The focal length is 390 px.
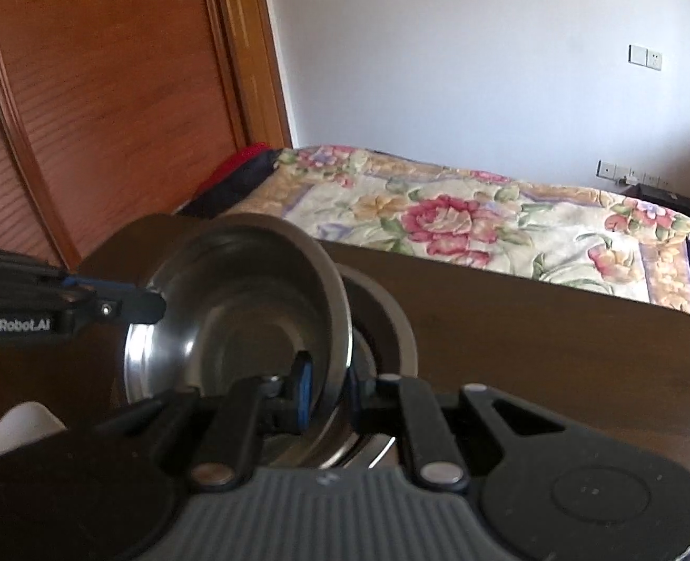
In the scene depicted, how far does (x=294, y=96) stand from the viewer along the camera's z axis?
6.733ft

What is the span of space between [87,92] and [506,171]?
5.868ft

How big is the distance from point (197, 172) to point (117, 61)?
1.404 ft

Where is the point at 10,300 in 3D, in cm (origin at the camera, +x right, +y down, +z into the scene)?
(-12.1, 0.8, 10.1)

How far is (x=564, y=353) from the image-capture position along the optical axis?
0.734 ft

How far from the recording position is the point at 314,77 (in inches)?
75.43

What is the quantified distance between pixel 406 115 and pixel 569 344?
184.5 cm

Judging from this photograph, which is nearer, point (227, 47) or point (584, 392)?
point (584, 392)

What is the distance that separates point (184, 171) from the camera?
1.021m

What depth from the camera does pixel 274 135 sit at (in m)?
2.064

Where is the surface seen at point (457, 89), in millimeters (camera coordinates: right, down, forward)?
(543, -906, 1630)

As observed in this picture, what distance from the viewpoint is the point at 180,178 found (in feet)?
3.340

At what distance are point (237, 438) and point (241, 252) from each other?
0.107 metres

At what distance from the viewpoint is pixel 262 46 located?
1.762 m

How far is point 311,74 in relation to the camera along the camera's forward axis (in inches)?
75.24

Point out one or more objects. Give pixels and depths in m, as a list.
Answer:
- tilted bowl (242, 322): 0.182 m
- wooden wardrobe (62, 80): 0.609 m

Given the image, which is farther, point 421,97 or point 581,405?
point 421,97

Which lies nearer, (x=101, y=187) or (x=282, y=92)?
(x=101, y=187)
